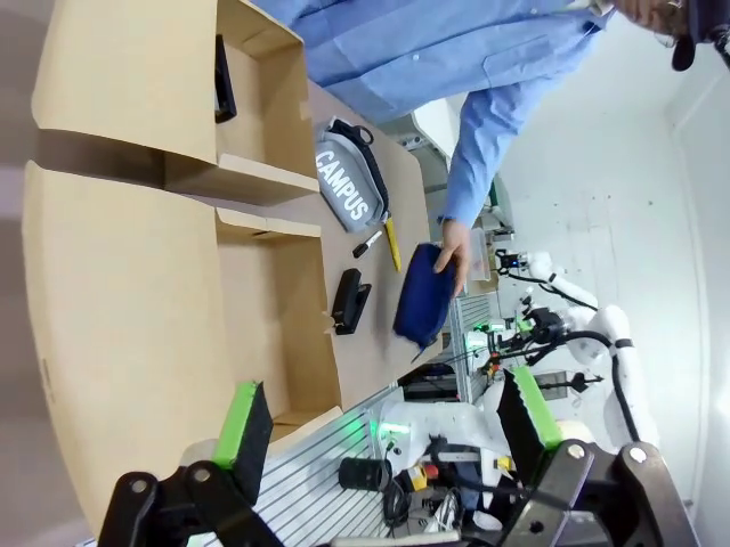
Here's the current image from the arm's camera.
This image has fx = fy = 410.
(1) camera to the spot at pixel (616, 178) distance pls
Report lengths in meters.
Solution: The distance from the camera to the spot at pixel (616, 178) is 3.408 m.
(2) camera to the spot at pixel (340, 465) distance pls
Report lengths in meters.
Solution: The distance from the camera to the spot at pixel (340, 465) is 0.889 m.
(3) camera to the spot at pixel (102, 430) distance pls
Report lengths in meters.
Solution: The distance from the camera to the spot at pixel (102, 430) is 0.194 m.
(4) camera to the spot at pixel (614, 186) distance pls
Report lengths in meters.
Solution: The distance from the camera to the spot at pixel (614, 186) is 3.425 m.
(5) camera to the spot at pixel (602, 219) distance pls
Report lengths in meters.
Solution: The distance from the camera to the spot at pixel (602, 219) is 3.491 m.
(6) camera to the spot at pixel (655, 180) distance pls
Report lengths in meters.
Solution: The distance from the camera to the spot at pixel (655, 180) is 3.232 m.
